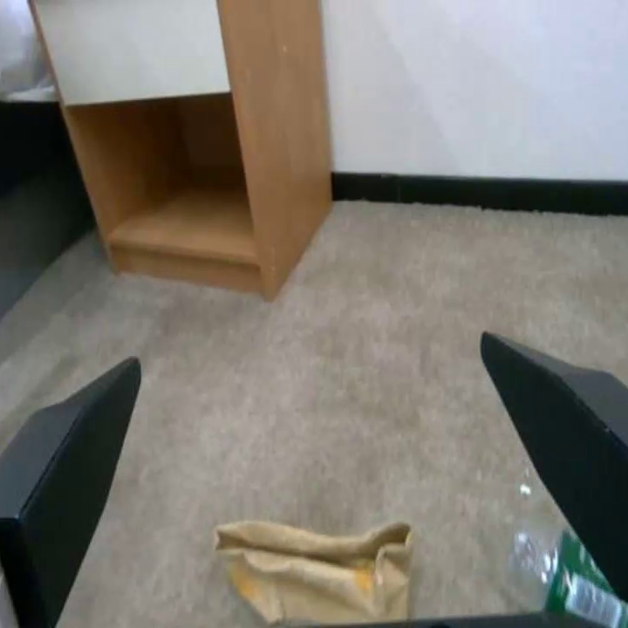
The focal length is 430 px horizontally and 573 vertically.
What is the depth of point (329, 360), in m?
0.649
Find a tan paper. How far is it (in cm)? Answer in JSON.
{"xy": [318, 570], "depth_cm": 39.6}
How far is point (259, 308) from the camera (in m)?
0.769
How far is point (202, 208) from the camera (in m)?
0.928
